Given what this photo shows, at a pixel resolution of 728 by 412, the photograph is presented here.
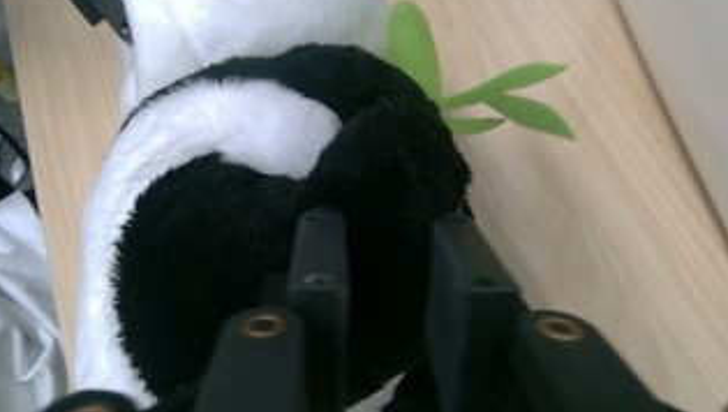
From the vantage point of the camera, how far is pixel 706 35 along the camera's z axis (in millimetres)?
208

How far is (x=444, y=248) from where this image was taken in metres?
0.09

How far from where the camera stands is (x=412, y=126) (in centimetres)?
12.0

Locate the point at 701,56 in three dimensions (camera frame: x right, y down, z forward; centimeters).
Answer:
(13.8, -6.1, 21.4)

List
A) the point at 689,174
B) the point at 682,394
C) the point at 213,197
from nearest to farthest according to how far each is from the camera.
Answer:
the point at 213,197 < the point at 682,394 < the point at 689,174

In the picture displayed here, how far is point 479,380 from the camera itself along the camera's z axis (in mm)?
79

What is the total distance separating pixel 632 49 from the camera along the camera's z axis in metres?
0.27

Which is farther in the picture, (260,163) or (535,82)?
(535,82)

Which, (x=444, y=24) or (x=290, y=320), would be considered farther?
(x=444, y=24)

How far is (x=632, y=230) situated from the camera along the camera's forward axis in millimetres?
238

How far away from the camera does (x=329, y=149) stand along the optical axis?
126 millimetres

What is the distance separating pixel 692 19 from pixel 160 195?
21.9cm

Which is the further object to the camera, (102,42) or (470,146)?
(102,42)

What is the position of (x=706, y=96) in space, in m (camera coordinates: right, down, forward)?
(0.141, -0.045, 0.216)

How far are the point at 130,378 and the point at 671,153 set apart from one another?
25.0 centimetres

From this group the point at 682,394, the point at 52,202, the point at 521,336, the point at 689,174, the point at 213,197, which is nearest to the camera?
the point at 521,336

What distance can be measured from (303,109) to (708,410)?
0.670 ft

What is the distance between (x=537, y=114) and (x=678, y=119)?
61 mm

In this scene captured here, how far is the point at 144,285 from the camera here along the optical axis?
12.6cm

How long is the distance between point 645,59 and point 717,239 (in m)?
0.09

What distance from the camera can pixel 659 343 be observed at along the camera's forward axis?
22.1 centimetres

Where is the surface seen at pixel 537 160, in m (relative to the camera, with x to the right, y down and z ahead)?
(0.085, -0.022, 0.255)

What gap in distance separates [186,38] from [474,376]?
0.14 m
